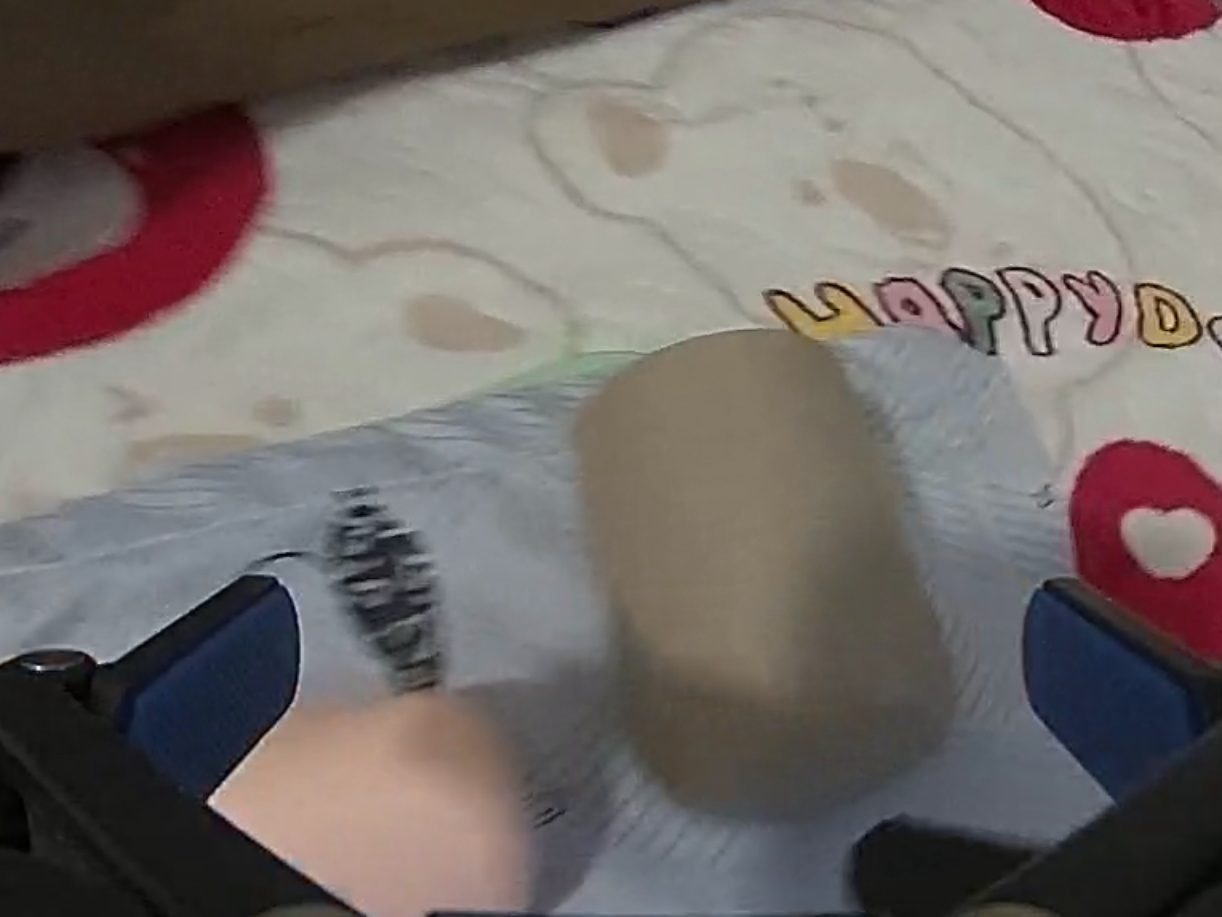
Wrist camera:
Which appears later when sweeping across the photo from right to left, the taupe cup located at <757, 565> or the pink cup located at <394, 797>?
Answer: the pink cup
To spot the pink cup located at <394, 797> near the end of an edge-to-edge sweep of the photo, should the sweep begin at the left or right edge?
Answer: right
